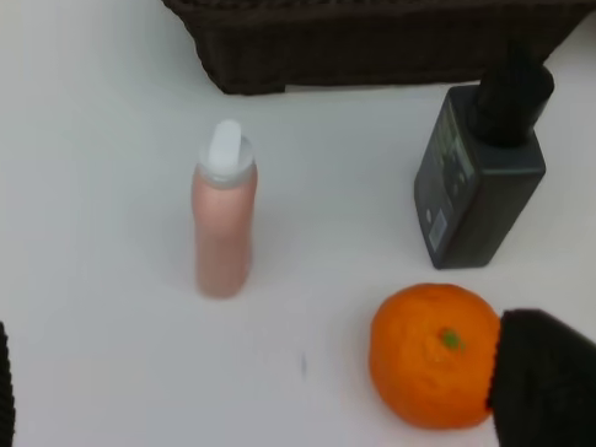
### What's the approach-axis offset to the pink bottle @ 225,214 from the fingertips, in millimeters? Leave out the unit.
215

